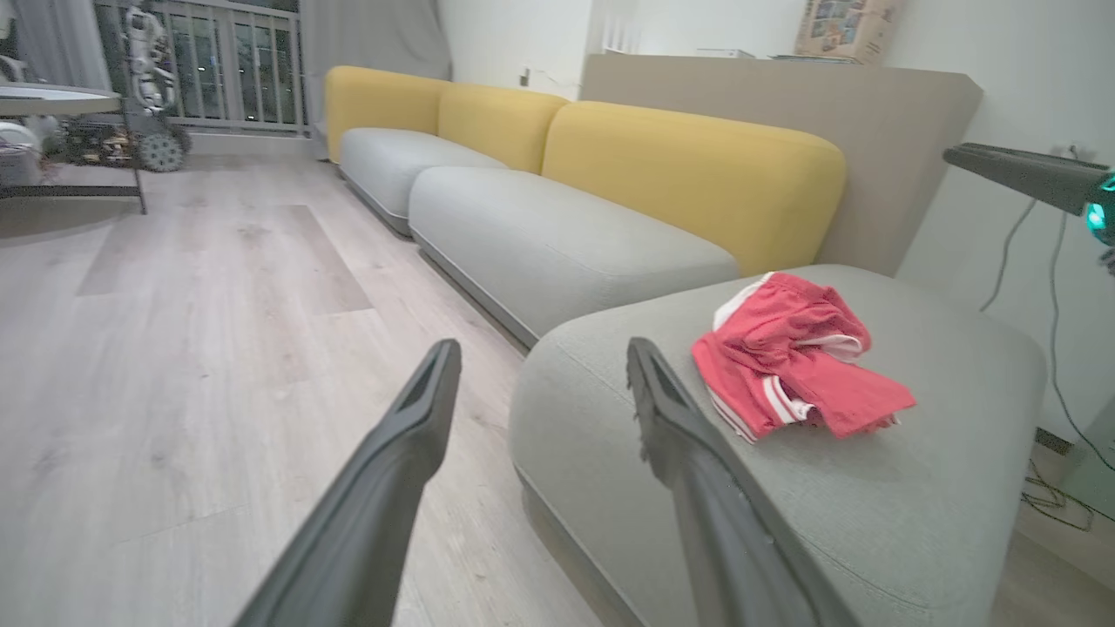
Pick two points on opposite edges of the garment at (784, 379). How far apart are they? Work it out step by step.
Physical span ≈ 18.0 cm
Opposite edges: (726, 420), (863, 325)
Apparent span = √((863 - 726)² + (420 - 325)²) = 167 px
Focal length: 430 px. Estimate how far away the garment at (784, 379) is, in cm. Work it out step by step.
Distance from the camera = focal length × physical span / apparent span = 430 × 18.0 / 167 = 46.3 cm
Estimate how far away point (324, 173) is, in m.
2.796
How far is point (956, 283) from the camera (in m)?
1.197
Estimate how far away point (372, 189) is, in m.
2.014
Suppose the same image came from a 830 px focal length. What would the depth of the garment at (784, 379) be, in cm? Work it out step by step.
Distance from the camera = focal length × physical span / apparent span = 830 × 18.0 / 167 = 89.5 cm
